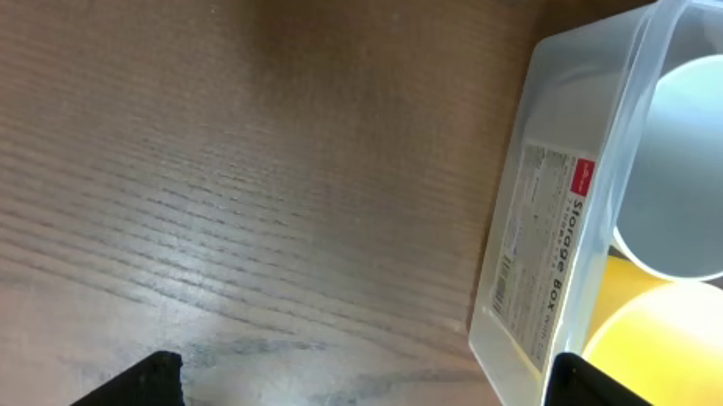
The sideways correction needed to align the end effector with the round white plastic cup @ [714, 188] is 14 centimeters right.
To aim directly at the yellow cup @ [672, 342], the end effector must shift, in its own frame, down.
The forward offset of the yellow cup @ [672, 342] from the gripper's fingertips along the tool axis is 8 centimeters.
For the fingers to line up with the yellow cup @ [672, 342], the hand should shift 13 centimeters right.
